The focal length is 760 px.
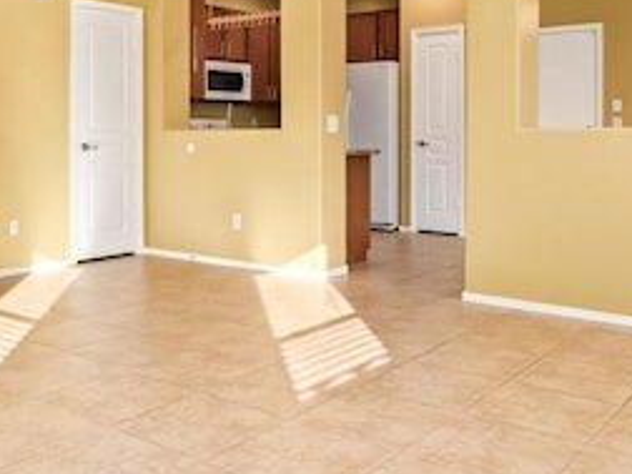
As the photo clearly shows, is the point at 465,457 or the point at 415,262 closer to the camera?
the point at 465,457

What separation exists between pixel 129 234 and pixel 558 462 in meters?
4.52

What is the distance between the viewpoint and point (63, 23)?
567 centimetres

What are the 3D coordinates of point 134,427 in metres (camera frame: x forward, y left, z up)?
(2.84, 0.67, -0.68)

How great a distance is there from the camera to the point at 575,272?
4533 millimetres

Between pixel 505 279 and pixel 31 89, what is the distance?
11.9 ft

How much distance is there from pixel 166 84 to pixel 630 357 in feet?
13.6

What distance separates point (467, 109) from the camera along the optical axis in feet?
15.6

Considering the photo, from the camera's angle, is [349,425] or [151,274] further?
[151,274]

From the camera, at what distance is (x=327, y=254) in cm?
560

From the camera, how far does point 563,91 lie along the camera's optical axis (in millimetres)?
7316

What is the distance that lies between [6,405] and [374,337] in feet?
6.15

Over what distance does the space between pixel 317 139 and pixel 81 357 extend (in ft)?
8.19

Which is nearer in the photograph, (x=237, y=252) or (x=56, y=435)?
(x=56, y=435)

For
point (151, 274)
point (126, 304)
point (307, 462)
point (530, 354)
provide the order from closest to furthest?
point (307, 462), point (530, 354), point (126, 304), point (151, 274)

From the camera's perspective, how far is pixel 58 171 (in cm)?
576

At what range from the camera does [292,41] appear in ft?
17.9

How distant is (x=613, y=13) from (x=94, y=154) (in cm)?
480

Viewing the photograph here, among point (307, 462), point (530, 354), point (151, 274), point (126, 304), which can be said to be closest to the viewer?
point (307, 462)

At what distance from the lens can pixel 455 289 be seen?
5.26 meters

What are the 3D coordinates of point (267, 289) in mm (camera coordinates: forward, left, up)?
(5222, 344, -333)

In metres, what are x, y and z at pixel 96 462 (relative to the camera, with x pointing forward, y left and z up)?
(2.55, 0.72, -0.72)

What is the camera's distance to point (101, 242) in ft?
20.2
